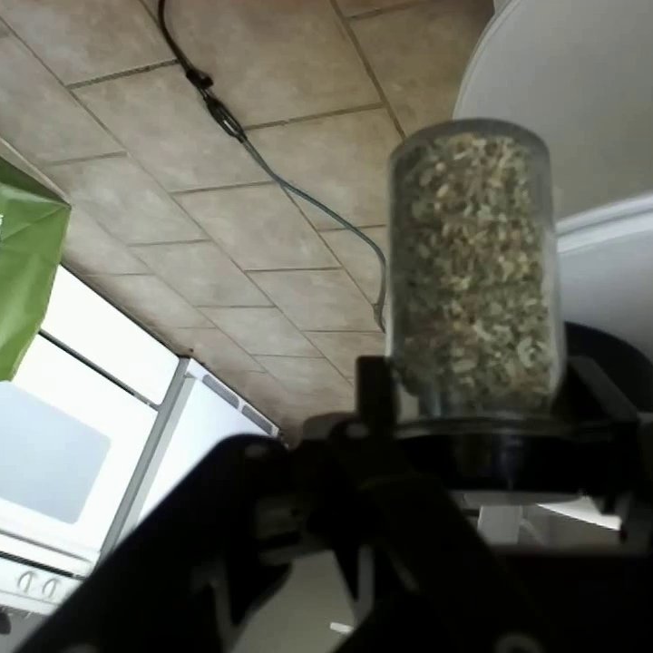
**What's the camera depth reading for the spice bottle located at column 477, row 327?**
151 millimeters

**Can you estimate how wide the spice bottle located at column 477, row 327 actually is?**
40 millimeters

